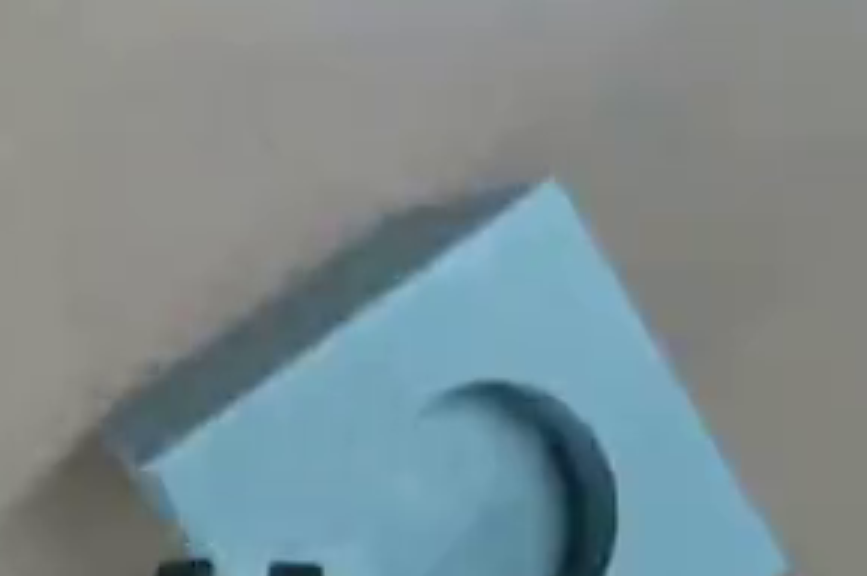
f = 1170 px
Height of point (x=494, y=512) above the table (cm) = 6.5
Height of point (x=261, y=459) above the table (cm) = 7.9
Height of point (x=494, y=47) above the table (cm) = 0.0
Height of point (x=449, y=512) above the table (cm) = 6.6
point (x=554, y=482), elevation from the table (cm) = 6.5
